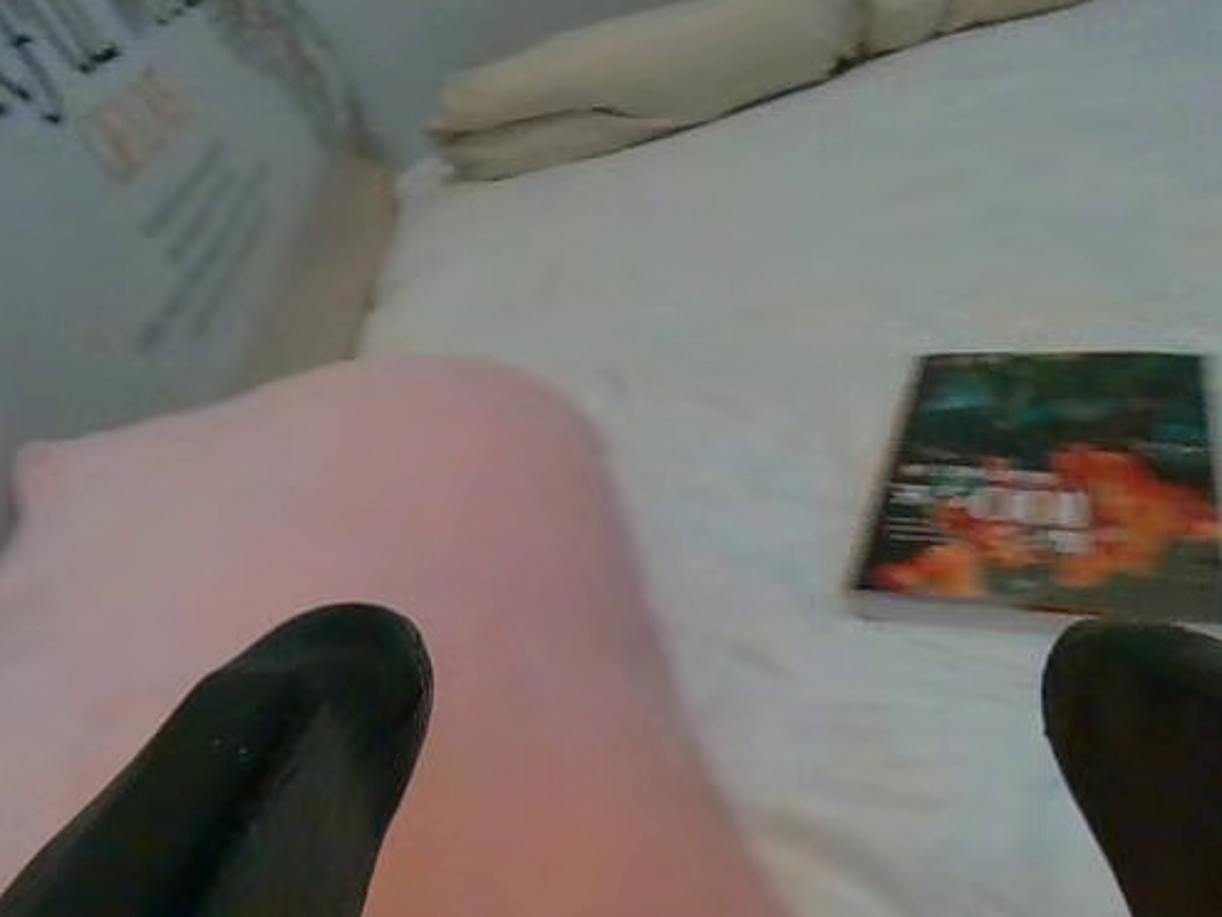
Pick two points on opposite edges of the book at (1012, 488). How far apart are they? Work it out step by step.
Real size ≈ 14.5 cm
Edges: (878, 488), (1218, 488)
Apparent size = 1218 - 878 = 340 px
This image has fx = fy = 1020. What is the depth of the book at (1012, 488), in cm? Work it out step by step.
Depth = focal length × real size / apparent size = 1020 × 14.5 / 340 = 43.5 cm
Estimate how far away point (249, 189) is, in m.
0.835
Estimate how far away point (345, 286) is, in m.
0.911
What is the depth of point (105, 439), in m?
0.433
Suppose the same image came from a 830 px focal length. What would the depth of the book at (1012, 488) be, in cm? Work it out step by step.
Depth = focal length × real size / apparent size = 830 × 14.5 / 340 = 35.4 cm
